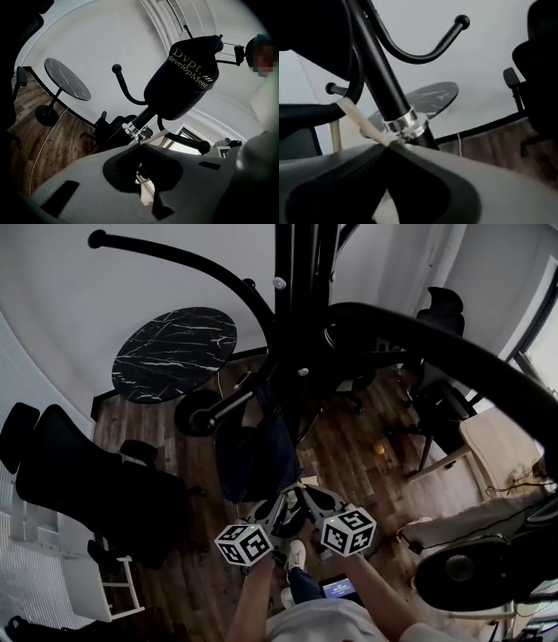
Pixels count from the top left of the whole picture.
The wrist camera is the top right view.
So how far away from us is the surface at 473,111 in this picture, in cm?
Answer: approx. 160.4 cm
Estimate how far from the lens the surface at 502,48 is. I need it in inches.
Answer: approx. 51.7 in
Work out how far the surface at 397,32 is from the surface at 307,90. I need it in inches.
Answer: approx. 50.0 in
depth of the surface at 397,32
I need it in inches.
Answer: approx. 55.2 in
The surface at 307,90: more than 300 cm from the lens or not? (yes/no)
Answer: no
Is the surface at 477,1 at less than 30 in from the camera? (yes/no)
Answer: no
